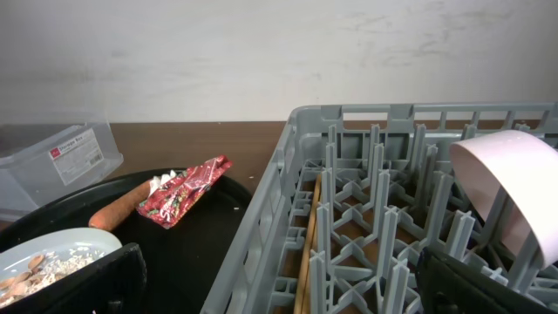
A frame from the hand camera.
(1) In cm, what is the displacement from the camera's optical center to the carrot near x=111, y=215? Use the axes x forward, y right, z down.
Solution: (36.2, -21.3, 7.6)
(2) Roughly where is the red snack wrapper relative to the camera, in cm? Use x forward, y right, z down for the axes and give x, y, z.
Solution: (36.9, -14.2, 6.4)
